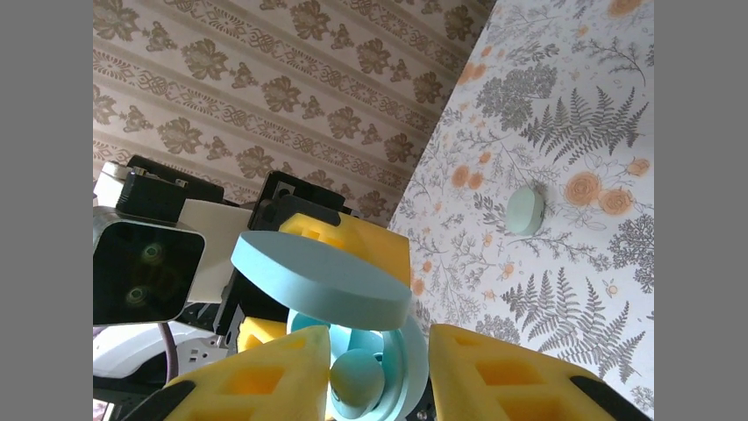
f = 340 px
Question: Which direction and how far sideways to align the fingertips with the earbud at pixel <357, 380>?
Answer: 0.6 centimetres left

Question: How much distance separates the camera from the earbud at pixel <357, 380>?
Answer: 9.0 centimetres

